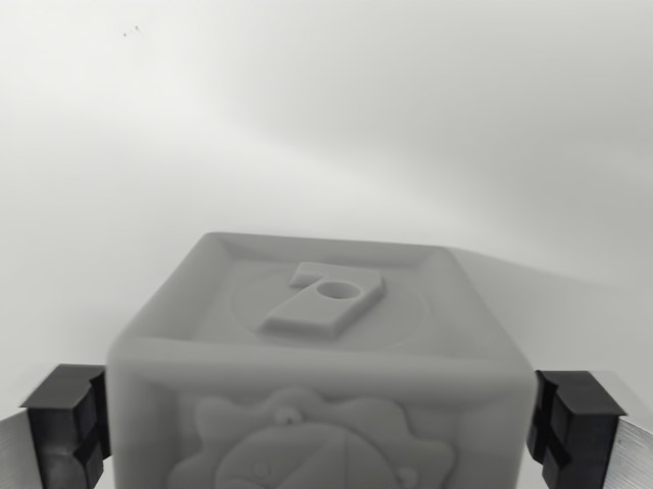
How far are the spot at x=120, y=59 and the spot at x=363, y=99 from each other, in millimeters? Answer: Around 49 millimeters, point to point.
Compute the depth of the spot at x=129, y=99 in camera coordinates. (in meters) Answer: 0.105 meters or so.
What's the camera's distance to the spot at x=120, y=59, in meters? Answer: 0.103 meters, roughly.
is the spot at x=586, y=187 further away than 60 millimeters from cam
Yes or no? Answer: Yes
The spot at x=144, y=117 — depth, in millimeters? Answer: The depth is 106 millimeters.
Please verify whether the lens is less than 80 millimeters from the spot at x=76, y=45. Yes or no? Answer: No
